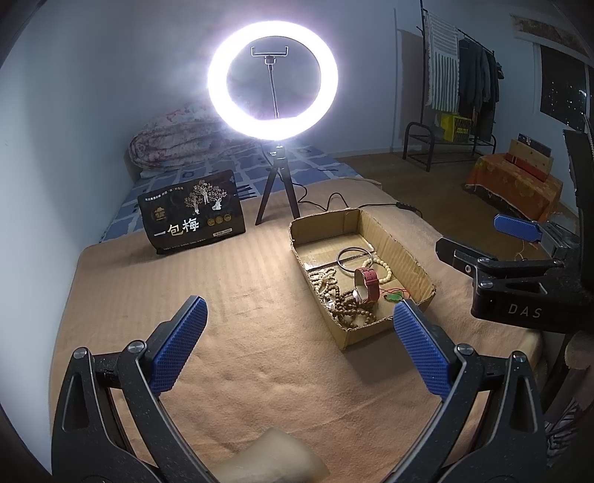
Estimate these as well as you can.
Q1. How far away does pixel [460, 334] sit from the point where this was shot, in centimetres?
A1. 27.9 centimetres

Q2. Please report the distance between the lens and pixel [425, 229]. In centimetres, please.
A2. 51.5 centimetres

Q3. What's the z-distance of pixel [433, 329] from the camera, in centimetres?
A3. 8.1 centimetres

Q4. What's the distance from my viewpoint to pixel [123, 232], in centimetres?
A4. 60.2 centimetres

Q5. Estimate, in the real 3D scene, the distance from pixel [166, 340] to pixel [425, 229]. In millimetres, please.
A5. 583 millimetres

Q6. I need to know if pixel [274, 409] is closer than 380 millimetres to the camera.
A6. yes

